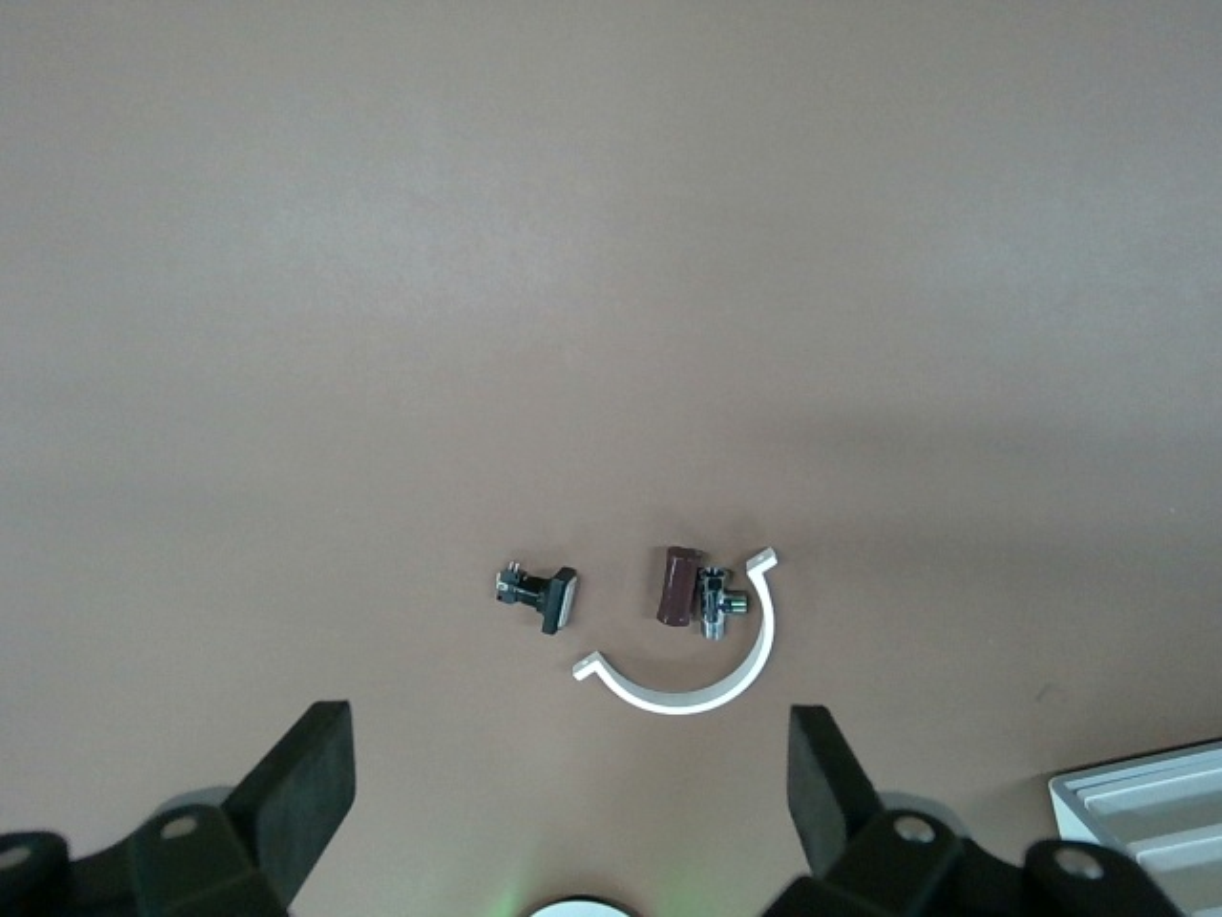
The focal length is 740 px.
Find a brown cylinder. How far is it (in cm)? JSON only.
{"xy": [676, 602], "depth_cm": 61.0}
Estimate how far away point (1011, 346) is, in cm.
57.6
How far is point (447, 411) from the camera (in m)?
0.61
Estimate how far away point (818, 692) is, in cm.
64.2
